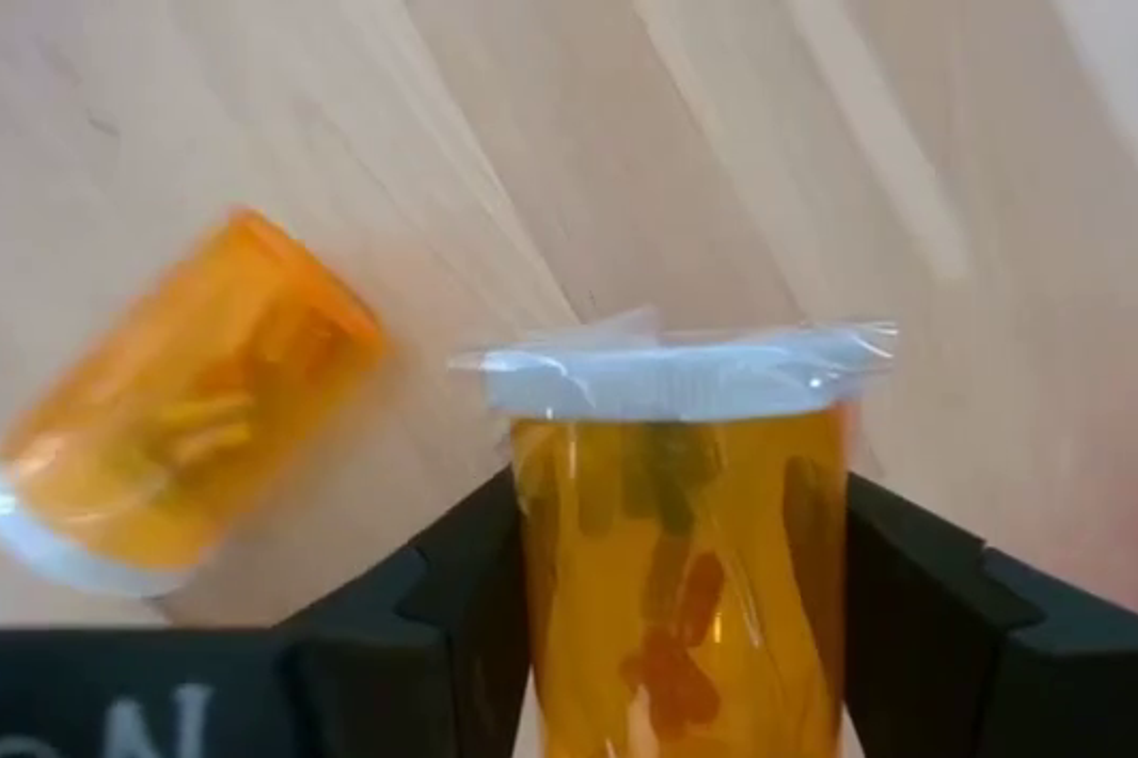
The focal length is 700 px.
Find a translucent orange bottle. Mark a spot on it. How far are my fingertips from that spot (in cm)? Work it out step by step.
Where the fingertips would meet: at (661, 504), depth ≈ 10.9 cm
Translucent orange bottle: at (109, 492), depth ≈ 12.5 cm
Forward = object depth − fingertip depth = 12.5 − 10.9 = 1.6 cm
Right of the fingertips ≈ -9.9 cm
Down from the fingertips ≈ 0.1 cm
Distance = √(forward² + right² + down²) = √(1.6² + (-9.9)² + 0.1²) = 10.0 cm
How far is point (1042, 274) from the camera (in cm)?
17.0
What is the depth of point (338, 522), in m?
0.158
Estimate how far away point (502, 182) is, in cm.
16.2
